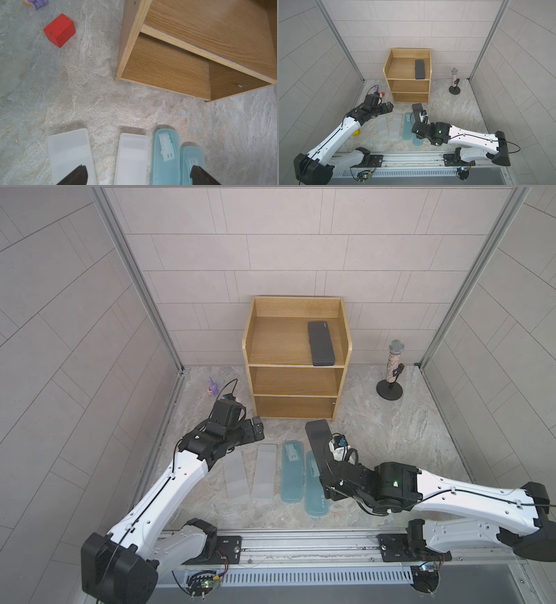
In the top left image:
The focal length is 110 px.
Guess the length of the red block @ 59,29. Answer: Looks like 6.3 cm.
